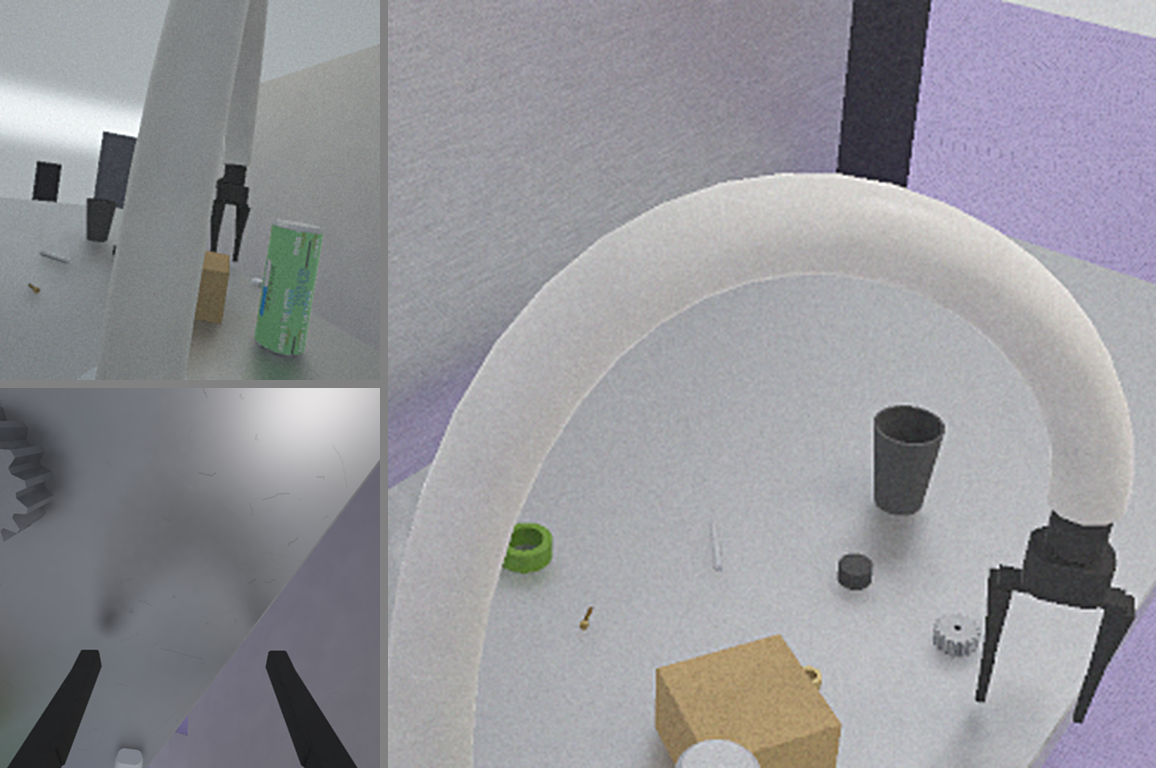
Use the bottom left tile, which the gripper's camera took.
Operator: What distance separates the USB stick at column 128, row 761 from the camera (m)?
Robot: 0.160m.
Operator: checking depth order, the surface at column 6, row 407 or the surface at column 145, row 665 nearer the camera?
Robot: The surface at column 6, row 407.
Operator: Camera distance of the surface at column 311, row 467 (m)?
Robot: 0.082m.
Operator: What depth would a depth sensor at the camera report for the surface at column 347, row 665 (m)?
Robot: 0.457m.
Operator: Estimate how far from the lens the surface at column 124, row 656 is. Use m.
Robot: 0.125m.
